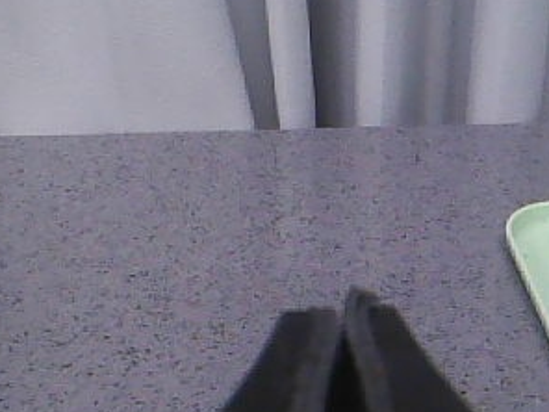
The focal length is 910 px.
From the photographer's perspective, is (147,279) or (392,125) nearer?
(147,279)

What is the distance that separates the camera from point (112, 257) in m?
0.514

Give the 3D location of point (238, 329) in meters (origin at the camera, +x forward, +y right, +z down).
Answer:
(0.453, -0.017, 0.060)

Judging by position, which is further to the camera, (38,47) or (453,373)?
(38,47)

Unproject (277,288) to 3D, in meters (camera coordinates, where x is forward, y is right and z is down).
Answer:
(0.481, 0.002, 0.043)

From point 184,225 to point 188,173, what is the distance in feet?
0.219

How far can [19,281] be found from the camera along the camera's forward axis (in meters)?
0.498

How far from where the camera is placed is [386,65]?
63.8 centimetres

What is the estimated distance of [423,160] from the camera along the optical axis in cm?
60.5

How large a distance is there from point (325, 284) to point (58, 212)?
178 mm

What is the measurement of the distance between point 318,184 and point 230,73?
11.6 cm

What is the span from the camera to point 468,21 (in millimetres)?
638

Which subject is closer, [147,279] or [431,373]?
[431,373]

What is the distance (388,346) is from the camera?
0.352ft

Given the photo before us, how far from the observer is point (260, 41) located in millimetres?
645

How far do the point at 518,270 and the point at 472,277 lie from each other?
0.025 m

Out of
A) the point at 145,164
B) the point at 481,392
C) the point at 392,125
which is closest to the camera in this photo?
the point at 481,392

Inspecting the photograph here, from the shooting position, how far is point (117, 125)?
65.8 centimetres

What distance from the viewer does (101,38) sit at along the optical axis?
24.60 inches

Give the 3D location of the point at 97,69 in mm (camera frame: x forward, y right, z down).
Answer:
(637, -122, -95)

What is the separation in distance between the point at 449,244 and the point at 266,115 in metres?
0.210

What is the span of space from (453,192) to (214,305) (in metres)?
0.181

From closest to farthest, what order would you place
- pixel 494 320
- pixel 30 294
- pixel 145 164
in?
1. pixel 494 320
2. pixel 30 294
3. pixel 145 164
